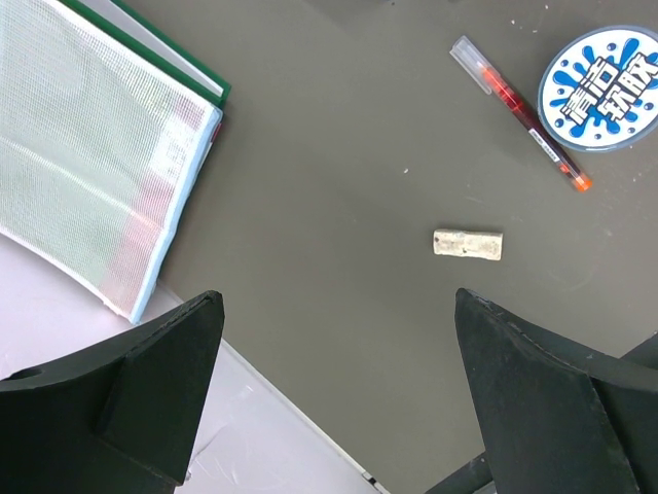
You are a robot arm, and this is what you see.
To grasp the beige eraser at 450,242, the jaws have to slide right.
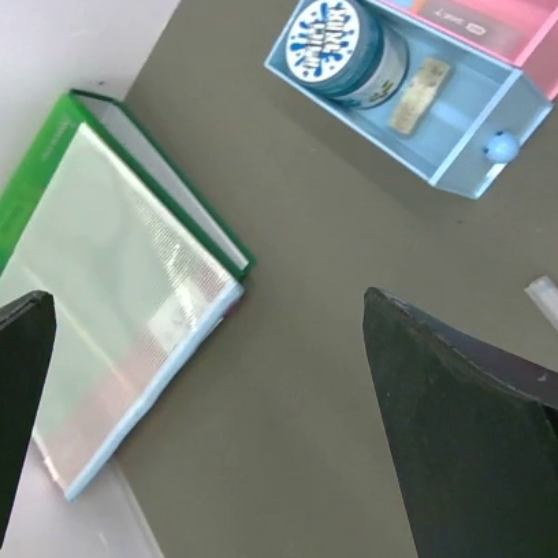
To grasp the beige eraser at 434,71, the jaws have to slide right.
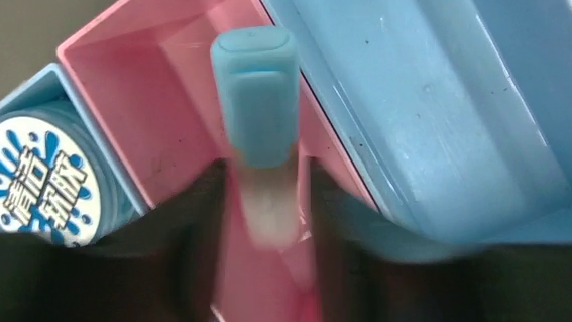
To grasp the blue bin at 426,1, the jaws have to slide right.
